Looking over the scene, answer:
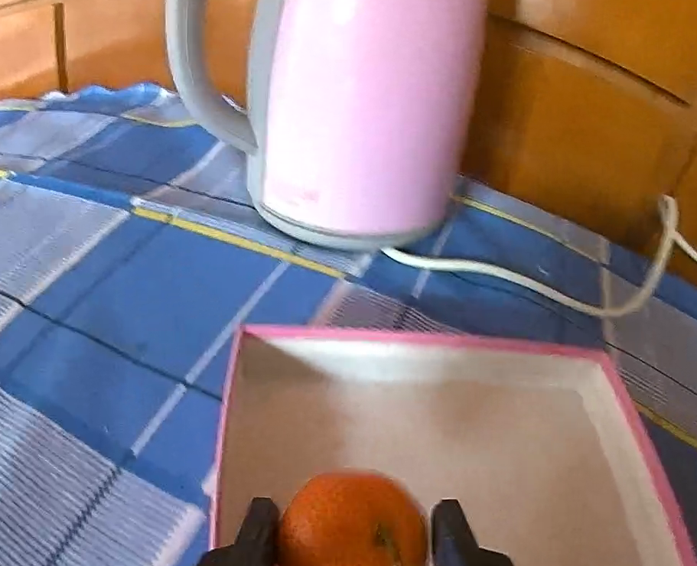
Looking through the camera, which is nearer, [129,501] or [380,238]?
[129,501]

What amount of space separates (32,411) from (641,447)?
0.290 metres

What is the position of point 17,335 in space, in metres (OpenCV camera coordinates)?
(-0.185, 0.019, 0.217)

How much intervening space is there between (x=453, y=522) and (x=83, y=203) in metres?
0.348

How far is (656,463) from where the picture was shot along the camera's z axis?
17.2 cm

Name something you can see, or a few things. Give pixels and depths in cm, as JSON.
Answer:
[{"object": "pink electric kettle", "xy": [363, 69], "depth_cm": 23.9}, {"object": "blue checked tablecloth", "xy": [112, 313], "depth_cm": 23.7}, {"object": "pink-rimmed box lid", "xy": [484, 453], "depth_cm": 19.4}]

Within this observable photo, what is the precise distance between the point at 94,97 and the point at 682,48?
661 millimetres

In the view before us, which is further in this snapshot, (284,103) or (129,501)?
(284,103)

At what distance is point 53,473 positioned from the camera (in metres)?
0.158

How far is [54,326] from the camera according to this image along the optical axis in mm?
225

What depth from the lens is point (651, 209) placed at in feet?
1.276

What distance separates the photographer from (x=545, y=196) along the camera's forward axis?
430 millimetres

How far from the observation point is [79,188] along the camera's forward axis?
0.342 meters

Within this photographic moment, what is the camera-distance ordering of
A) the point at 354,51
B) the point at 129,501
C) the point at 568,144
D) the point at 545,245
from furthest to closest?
1. the point at 568,144
2. the point at 545,245
3. the point at 354,51
4. the point at 129,501

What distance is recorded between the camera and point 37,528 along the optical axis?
137 millimetres

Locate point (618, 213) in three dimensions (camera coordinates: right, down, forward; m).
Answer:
(0.260, -0.081, 0.404)

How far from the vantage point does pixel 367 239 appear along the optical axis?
29.8 centimetres

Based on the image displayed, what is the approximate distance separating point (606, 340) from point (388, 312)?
0.153 meters
